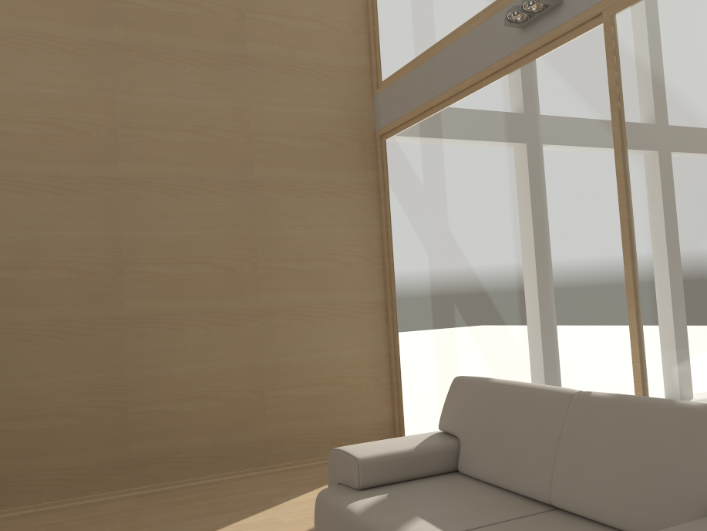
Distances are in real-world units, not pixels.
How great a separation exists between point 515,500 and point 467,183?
250 cm

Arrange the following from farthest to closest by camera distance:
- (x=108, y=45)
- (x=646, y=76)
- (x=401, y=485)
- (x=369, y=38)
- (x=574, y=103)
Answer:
(x=369, y=38), (x=108, y=45), (x=574, y=103), (x=646, y=76), (x=401, y=485)

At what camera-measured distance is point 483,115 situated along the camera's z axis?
4.49 meters

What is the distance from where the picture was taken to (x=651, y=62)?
10.5 feet

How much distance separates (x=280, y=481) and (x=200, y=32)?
3.43 metres

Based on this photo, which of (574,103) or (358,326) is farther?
(358,326)

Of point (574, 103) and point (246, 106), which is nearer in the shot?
point (574, 103)

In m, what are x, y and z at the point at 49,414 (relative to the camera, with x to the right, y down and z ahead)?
(-2.05, 1.01, 4.66)

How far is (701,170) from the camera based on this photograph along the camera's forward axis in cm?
297

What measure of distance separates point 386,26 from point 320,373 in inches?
115

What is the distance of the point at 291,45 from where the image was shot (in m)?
5.60

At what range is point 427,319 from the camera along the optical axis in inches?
206

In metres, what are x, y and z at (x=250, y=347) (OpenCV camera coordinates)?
(-0.79, 0.63, 5.26)

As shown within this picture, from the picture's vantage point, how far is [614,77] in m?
3.41

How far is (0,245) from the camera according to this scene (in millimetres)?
4622

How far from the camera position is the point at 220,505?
443 centimetres

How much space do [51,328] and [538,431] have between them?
3448 mm

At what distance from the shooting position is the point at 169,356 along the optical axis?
5011 mm

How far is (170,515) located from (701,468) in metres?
3.27

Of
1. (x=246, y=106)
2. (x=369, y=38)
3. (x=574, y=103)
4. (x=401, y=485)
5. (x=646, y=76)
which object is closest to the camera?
(x=401, y=485)

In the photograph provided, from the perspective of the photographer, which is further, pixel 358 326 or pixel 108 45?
pixel 358 326

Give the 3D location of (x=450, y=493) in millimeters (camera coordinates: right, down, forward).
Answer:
(402, 941, 2822)

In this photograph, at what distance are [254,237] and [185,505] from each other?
79.1 inches
